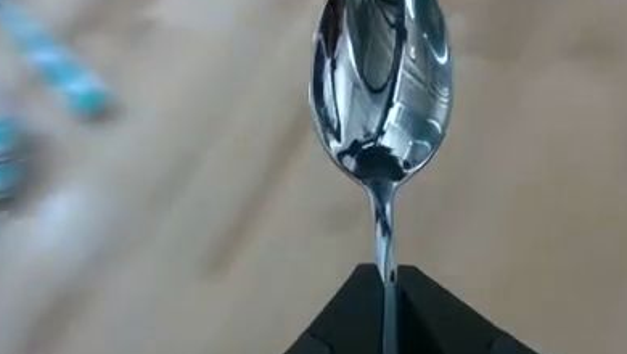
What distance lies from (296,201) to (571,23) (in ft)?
0.481

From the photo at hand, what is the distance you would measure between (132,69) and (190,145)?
0.067m

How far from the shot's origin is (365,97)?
112 mm

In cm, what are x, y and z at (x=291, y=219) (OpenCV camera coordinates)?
(-0.9, 1.8, 21.4)

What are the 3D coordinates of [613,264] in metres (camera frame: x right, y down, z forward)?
(0.104, 0.030, 0.174)

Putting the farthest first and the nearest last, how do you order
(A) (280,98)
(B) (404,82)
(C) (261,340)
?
1. (A) (280,98)
2. (C) (261,340)
3. (B) (404,82)

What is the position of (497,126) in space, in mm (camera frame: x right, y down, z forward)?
(76, -21, 213)

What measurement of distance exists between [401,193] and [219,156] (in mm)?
85

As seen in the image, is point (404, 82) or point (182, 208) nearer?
point (404, 82)

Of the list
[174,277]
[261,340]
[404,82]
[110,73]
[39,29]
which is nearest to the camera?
[404,82]

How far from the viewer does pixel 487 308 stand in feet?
0.581

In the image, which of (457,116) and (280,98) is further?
(280,98)

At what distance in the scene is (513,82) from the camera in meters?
0.221

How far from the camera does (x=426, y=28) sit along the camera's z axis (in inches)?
4.50

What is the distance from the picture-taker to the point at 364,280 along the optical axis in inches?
3.72

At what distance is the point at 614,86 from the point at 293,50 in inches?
5.75

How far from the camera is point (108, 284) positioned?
0.721 ft

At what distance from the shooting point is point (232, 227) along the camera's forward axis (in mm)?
219

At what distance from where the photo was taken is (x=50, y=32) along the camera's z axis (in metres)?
0.315

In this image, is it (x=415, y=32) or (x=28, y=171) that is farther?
(x=28, y=171)

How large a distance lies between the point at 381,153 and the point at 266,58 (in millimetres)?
166

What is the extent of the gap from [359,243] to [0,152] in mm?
178

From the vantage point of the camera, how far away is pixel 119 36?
29.9 cm
